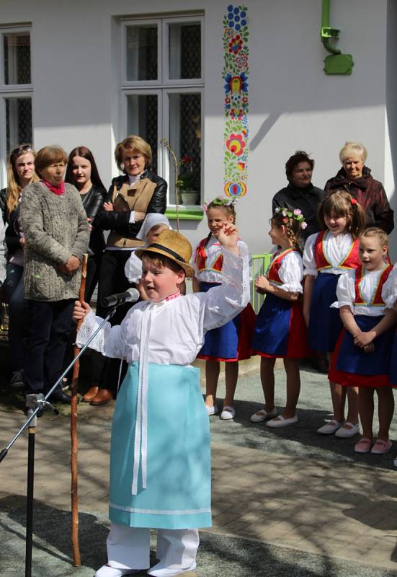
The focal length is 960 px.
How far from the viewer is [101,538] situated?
5.06 m

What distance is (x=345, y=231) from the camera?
23.5 ft

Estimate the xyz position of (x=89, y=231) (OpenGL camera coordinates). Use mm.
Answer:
(-881, 458, -7781)

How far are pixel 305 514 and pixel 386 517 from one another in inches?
17.9

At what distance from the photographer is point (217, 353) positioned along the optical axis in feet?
24.9

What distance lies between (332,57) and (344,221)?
3.71 m

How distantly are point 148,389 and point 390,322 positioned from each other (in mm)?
2488

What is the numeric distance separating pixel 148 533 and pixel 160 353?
88 centimetres

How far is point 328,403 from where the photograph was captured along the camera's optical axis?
8195mm

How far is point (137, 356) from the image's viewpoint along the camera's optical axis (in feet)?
15.3

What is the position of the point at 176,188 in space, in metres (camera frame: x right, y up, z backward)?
(-0.26, 1.22, -11.73)

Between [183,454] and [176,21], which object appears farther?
[176,21]

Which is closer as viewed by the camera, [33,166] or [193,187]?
[33,166]

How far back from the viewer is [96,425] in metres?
7.43

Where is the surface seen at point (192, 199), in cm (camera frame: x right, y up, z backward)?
(-8, 109, -1177)

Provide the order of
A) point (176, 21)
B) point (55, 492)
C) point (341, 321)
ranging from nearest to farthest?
point (55, 492), point (341, 321), point (176, 21)

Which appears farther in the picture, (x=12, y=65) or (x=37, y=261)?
(x=12, y=65)

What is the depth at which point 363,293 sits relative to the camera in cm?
662

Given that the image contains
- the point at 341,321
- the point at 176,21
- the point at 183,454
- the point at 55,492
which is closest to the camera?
the point at 183,454

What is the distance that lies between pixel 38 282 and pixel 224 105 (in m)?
4.44

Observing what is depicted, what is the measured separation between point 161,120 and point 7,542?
25.5 ft

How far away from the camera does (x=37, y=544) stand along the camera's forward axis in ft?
16.4

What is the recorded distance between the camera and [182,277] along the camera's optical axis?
15.5ft
